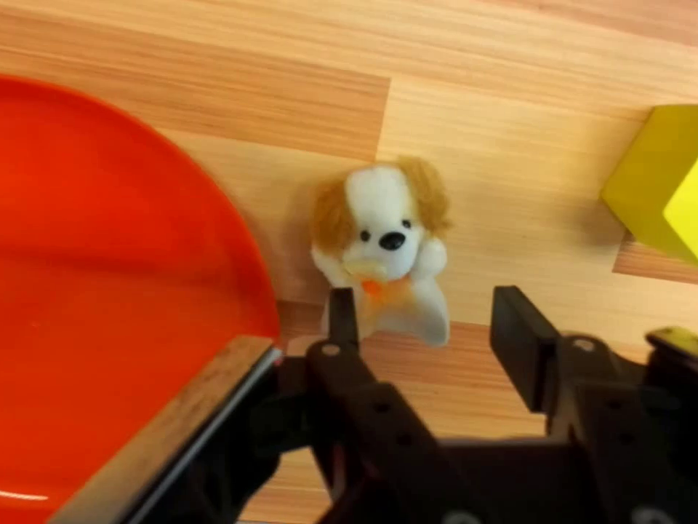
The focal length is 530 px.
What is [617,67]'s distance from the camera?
0.664 ft

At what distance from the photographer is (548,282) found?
0.23 m

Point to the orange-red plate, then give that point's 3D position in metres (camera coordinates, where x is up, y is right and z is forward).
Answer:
(57, 240), at (0.008, -0.108, 0.196)

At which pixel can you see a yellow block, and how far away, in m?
(690, 181), 0.178 m

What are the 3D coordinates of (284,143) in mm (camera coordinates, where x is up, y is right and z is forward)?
(44, -24, 198)

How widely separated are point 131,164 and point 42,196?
1.37 inches

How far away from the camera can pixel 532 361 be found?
0.460ft

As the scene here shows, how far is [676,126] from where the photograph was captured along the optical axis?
192 millimetres

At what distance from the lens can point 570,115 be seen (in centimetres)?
20.6

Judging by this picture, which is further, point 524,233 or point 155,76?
point 524,233

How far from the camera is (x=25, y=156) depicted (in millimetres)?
187

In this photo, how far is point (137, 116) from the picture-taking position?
0.19 m

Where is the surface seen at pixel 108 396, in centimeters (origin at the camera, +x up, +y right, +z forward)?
(-5.4, -9.7, 21.5)

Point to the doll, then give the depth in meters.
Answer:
[377,217], 0.186 meters

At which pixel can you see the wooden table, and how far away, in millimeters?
[515,79], 200 millimeters

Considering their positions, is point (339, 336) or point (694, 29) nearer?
point (339, 336)

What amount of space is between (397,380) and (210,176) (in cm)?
11.7

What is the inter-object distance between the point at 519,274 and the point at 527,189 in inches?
1.40

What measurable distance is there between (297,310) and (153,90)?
0.324 feet

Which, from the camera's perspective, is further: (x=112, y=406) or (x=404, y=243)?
(x=112, y=406)

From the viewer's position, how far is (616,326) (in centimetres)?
23.7
